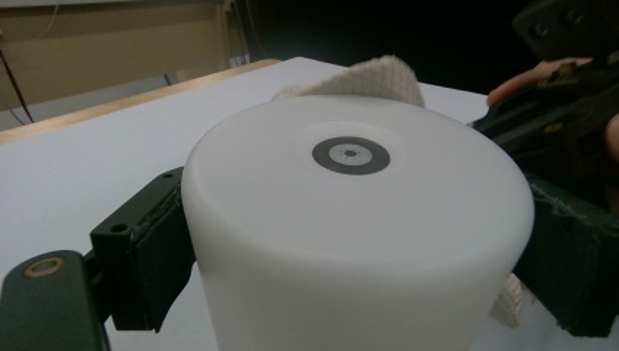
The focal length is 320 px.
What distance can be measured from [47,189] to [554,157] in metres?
0.34

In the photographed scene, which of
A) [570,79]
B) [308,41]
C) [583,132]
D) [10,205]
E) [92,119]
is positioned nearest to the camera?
[583,132]

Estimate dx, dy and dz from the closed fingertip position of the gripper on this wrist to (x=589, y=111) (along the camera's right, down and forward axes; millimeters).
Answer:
(90, -25, 1)

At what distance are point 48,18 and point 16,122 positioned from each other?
1.404ft

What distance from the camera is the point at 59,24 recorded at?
4.104ft

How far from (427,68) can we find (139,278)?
0.93 metres

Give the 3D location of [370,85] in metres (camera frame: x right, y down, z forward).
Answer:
(0.019, -0.028, 0.097)

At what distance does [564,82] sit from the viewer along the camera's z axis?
14.0 cm

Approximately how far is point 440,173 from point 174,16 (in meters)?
1.88

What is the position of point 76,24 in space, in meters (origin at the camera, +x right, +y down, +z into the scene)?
(-0.960, -0.625, 1.295)

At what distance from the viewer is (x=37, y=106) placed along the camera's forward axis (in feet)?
4.25

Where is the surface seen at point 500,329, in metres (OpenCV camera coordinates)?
(0.104, 0.084, 0.171)

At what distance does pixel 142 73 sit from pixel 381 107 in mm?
1810

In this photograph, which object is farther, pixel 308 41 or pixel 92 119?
pixel 308 41

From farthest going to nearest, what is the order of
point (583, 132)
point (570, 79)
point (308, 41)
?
point (308, 41) > point (570, 79) > point (583, 132)

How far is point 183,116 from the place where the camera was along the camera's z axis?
1.275 feet

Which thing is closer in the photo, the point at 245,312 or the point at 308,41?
the point at 245,312

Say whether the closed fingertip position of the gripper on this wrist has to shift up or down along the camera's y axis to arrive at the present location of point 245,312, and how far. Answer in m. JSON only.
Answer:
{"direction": "down", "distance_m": 0.024}

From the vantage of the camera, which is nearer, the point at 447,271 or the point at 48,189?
the point at 447,271

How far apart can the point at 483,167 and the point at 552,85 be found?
0.12 metres

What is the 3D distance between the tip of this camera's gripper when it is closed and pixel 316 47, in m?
1.17

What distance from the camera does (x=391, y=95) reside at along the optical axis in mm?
100

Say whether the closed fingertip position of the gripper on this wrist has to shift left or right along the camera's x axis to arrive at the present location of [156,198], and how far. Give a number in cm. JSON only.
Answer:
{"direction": "left", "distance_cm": 4.7}

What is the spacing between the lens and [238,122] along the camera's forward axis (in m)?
0.08

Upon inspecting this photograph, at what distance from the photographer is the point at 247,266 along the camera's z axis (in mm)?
53

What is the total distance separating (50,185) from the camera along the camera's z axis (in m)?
0.27

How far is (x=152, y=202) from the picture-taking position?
0.08 m
